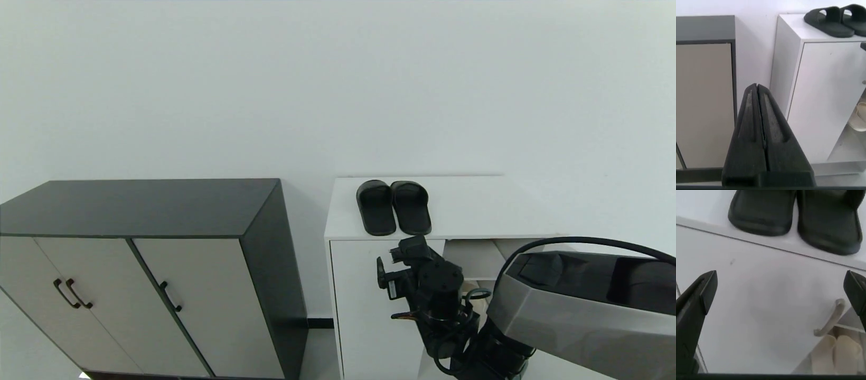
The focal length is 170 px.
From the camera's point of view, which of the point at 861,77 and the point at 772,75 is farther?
the point at 772,75

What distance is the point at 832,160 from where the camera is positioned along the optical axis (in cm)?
92.8

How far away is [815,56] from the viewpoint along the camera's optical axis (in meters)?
0.512

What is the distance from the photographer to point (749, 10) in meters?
0.654

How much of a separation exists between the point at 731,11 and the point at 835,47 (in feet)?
1.289

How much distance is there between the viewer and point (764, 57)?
78.5 cm

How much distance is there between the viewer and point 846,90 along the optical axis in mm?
617

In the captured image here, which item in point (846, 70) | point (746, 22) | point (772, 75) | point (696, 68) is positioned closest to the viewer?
point (696, 68)

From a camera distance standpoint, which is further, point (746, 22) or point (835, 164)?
point (835, 164)

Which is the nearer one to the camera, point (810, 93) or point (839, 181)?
point (810, 93)

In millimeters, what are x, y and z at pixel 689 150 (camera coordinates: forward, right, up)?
(677, -334, -228)

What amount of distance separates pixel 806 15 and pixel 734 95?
359mm

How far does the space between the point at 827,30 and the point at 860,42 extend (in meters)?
0.091

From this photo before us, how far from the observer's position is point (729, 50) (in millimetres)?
451

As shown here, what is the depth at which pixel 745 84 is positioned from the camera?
850mm

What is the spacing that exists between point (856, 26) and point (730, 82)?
0.390m

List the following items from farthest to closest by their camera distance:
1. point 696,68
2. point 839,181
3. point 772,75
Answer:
point 839,181, point 772,75, point 696,68

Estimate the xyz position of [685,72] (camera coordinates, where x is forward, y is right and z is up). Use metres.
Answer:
(0.463, -0.241, 0.065)

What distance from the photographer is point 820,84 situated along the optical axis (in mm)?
581

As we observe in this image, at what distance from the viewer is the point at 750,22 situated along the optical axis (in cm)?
68.3

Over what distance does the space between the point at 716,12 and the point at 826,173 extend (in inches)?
37.44

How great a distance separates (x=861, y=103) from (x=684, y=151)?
2.699 feet

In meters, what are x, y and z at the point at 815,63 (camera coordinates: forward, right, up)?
(0.527, 0.123, 0.091)
